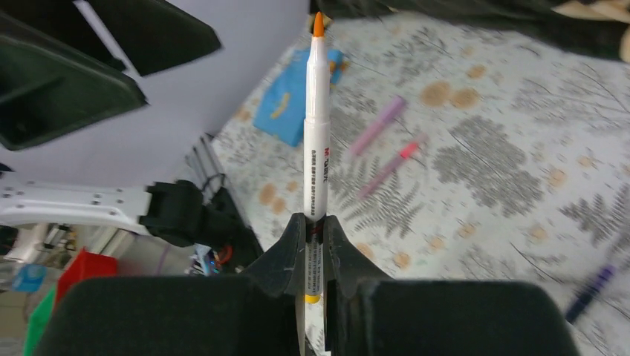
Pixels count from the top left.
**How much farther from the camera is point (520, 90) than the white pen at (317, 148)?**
0.237 m

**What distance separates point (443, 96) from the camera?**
0.413 m

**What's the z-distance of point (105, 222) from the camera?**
0.449 m

